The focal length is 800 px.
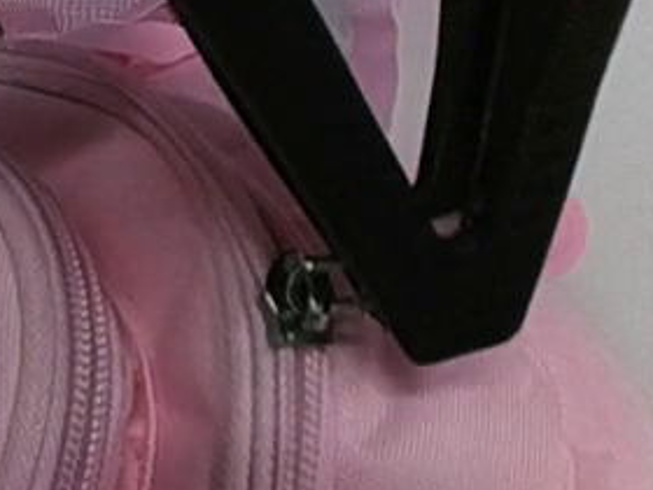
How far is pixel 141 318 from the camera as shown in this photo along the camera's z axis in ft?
0.323

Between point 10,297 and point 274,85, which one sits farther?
point 10,297

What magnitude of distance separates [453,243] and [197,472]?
0.131 feet

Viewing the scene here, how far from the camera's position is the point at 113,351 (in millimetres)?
93

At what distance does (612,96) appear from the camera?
237 millimetres

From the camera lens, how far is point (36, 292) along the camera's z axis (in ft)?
0.315

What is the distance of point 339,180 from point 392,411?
0.111 feet

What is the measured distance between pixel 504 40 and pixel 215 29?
3.7 centimetres

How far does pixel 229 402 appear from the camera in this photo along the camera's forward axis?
9.2cm

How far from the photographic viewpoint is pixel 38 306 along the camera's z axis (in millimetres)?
95

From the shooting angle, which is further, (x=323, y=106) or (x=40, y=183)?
(x=40, y=183)

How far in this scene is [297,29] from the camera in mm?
73

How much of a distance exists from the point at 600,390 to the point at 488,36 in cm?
12.2

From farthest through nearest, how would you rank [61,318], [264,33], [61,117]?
[61,117] → [61,318] → [264,33]

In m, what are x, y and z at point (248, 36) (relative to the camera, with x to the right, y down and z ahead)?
(-0.007, -0.019, 0.072)

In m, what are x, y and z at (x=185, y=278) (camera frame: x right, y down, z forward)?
(-0.018, 0.004, 0.099)

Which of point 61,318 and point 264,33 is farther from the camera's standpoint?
point 61,318

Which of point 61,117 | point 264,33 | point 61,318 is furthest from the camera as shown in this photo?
point 61,117

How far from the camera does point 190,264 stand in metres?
0.100

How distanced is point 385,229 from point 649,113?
0.173m

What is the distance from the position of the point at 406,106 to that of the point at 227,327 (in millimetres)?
186

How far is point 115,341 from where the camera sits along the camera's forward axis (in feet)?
0.307

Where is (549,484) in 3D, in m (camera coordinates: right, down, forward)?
(0.032, 0.033, 0.107)
